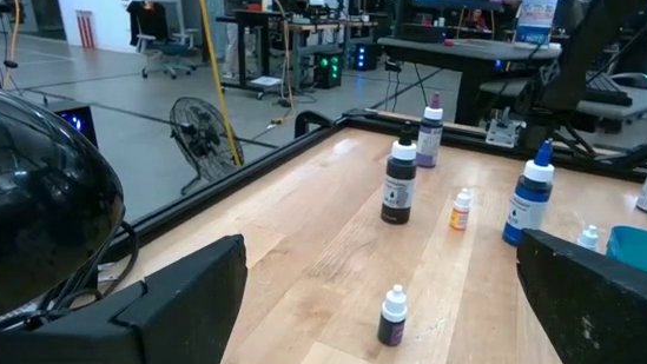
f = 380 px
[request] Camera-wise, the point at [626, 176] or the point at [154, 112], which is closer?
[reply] The point at [626, 176]
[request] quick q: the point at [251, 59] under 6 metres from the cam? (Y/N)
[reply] Y
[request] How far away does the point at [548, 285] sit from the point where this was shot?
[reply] 0.088 metres
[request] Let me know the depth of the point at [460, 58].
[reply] 1.002 metres
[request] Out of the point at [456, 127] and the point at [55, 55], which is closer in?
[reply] The point at [456, 127]
